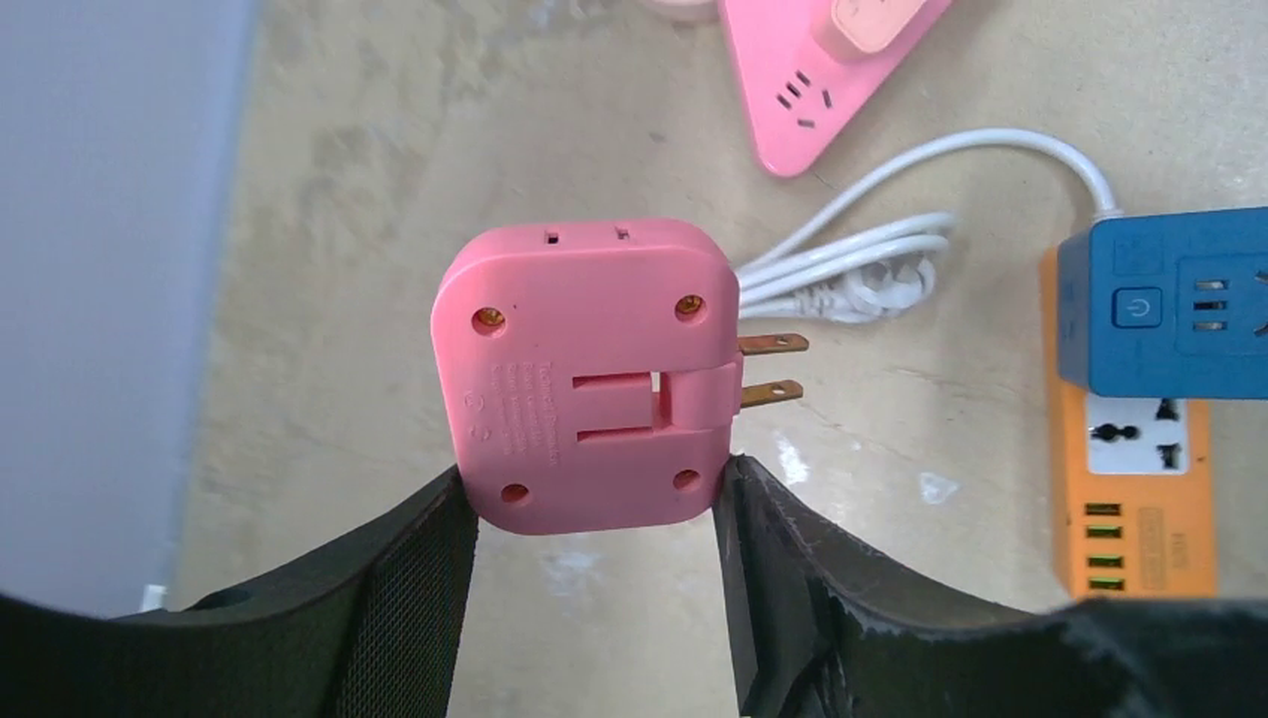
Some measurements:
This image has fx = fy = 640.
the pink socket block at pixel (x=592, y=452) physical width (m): 0.06
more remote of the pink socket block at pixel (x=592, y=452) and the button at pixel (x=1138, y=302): button
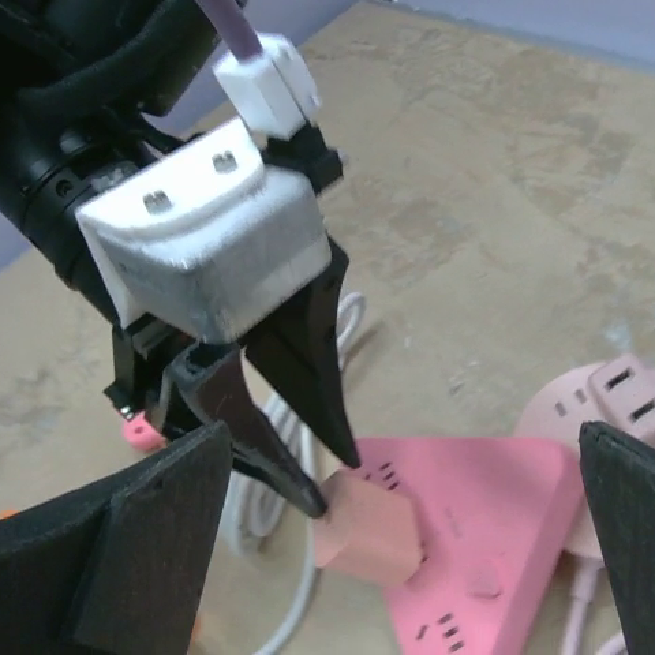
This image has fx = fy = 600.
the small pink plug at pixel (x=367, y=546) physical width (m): 0.05
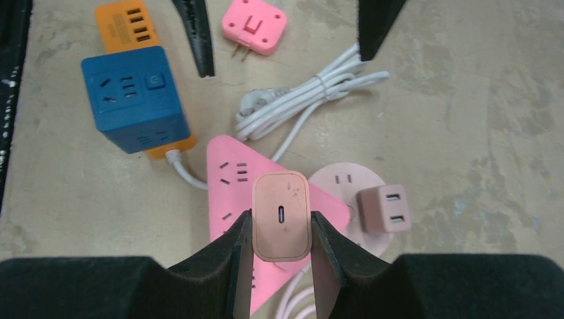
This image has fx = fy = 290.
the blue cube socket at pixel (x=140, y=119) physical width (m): 0.06
